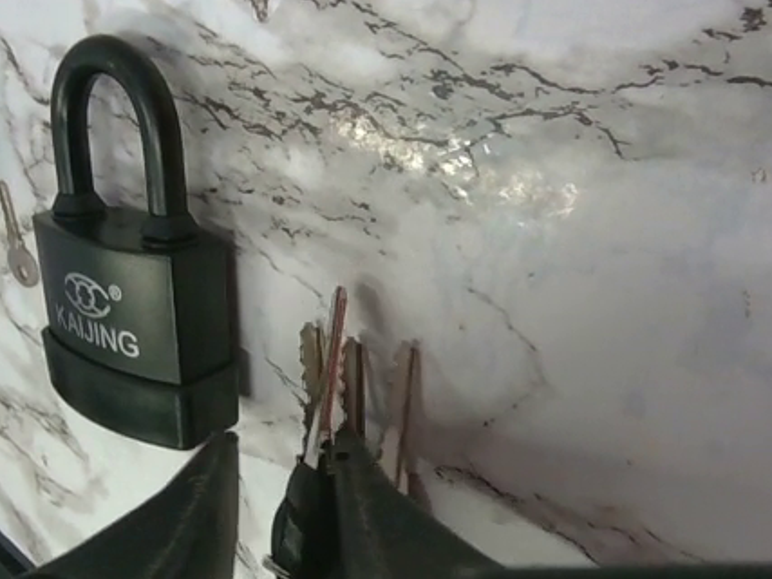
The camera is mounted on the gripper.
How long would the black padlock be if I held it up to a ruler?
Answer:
Approx. 8.9 cm
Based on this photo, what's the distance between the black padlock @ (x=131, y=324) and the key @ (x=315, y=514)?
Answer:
Approx. 5.8 cm
